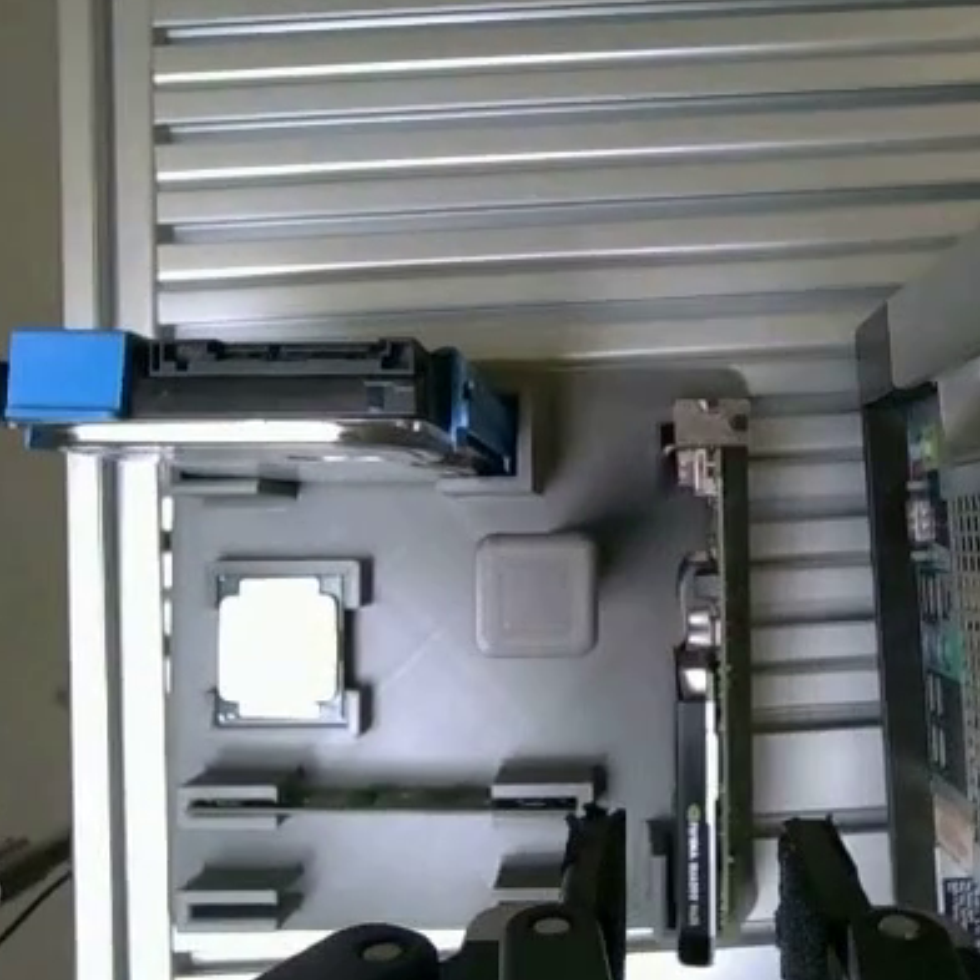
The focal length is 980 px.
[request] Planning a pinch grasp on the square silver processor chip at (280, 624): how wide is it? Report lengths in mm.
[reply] Around 46 mm.
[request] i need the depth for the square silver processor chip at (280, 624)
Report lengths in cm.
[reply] Around 35 cm.
